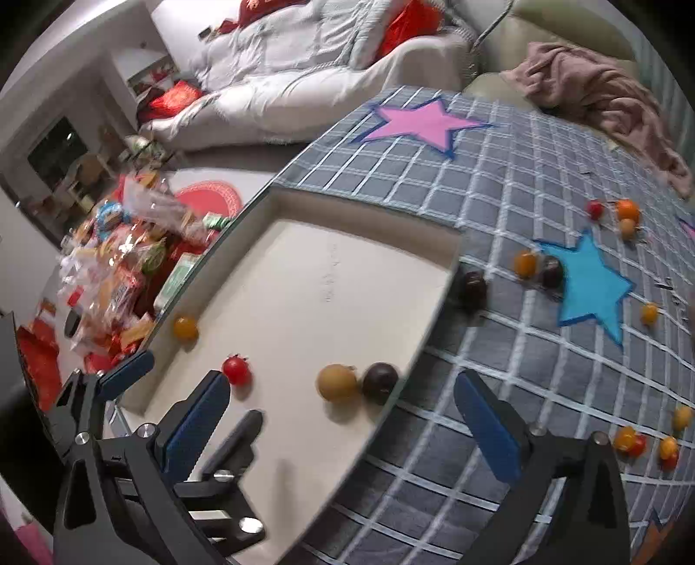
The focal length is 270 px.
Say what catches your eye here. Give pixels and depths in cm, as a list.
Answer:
- loose fruits [527,264]: 17.4 cm
- desk [499,356]: 16.2 cm
- dark plum [380,383]: 15.3 cm
- tan fruit [336,383]: 15.8 cm

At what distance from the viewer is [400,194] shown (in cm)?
26.1

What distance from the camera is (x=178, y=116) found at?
4.866ft

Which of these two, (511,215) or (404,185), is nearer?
(511,215)

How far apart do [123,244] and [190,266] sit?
9.56 inches

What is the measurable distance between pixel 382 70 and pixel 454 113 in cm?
54.2

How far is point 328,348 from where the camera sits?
0.637 feet

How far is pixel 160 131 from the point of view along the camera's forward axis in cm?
155.7

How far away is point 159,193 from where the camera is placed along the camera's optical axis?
571 mm

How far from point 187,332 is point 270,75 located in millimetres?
1649

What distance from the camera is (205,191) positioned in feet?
2.503

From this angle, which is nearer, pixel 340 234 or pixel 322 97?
pixel 340 234

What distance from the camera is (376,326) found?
19.4 centimetres

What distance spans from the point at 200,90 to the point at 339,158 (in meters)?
2.502

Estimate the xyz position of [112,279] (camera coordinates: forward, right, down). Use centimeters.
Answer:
(45.9, -53.9, -4.3)

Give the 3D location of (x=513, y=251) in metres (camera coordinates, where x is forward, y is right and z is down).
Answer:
(0.198, 0.152, -0.040)

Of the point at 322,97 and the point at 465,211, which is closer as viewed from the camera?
the point at 465,211

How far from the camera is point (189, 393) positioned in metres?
0.201
